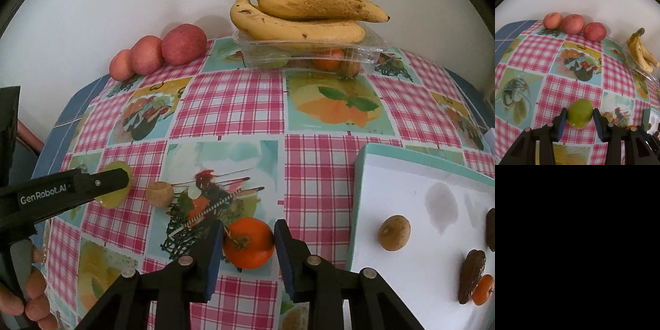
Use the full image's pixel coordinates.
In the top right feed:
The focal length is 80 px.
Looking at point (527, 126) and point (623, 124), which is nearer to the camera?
point (527, 126)

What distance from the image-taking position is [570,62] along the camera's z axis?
17.9 centimetres

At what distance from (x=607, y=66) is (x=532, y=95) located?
0.660ft

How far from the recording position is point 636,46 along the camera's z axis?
0.16 metres

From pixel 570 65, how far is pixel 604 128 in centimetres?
14.5

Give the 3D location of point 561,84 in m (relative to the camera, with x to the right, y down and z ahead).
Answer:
(-0.032, 0.004, 0.155)

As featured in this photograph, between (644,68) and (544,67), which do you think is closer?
(544,67)

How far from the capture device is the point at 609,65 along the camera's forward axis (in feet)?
0.69

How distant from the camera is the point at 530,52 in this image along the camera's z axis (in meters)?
0.16

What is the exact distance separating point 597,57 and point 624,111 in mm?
165

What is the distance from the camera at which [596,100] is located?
160 mm

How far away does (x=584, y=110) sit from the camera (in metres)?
0.10

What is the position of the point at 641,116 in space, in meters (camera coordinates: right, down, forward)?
(0.218, 0.110, 0.178)

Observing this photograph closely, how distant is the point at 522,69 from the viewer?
14.5cm

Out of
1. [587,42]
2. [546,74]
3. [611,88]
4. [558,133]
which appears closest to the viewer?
[558,133]

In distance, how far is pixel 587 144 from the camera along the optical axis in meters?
0.12

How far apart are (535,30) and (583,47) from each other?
7.43 inches
